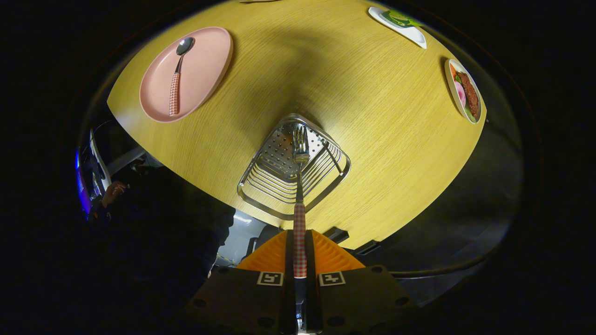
Find out if the point at (331, 212) is farther than 200 millimeters from the camera
Yes or no?
=> yes
Calculate the distance from the point at (247, 85) to the point at (327, 89). Measure in millimetres.
=> 112 millimeters
Distance from the point at (373, 101) to the point at (418, 118), in millimetres?
=> 95 millimeters
Is it more than 100 millimeters from the camera to the point at (257, 108)? Yes or no?
=> yes
At what distance from the camera does the point at (191, 159) appear, in millimetres?
=> 225 millimeters
